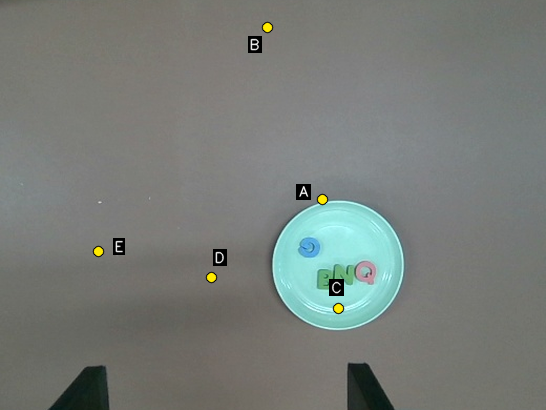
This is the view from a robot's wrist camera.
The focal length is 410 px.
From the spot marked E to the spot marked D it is 0.190 meters.
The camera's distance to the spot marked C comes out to 0.633 meters.
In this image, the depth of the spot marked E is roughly 0.641 meters.
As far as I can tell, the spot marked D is 0.641 meters from the camera.
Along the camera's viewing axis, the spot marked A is 0.638 meters out.
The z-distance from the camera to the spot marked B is 0.634 meters.
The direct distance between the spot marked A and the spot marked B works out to 0.278 meters.
